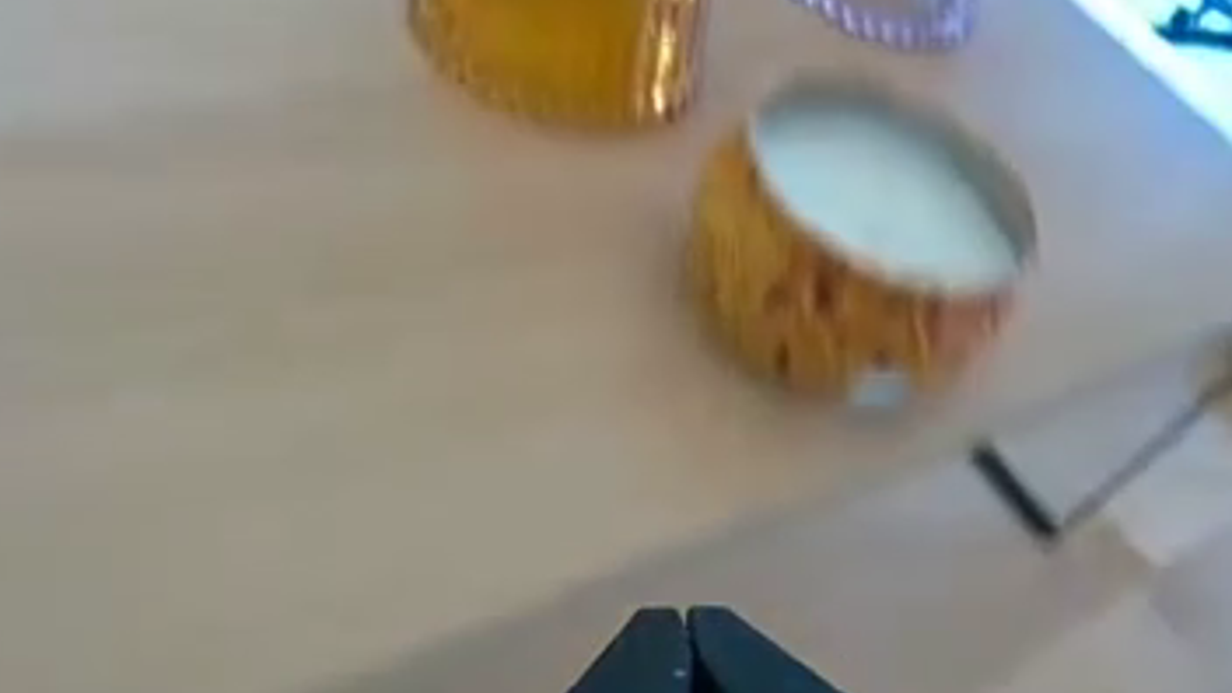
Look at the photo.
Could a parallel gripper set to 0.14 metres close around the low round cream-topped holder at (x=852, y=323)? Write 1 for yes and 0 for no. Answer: 1
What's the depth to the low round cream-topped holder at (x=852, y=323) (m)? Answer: Looks like 0.191 metres.
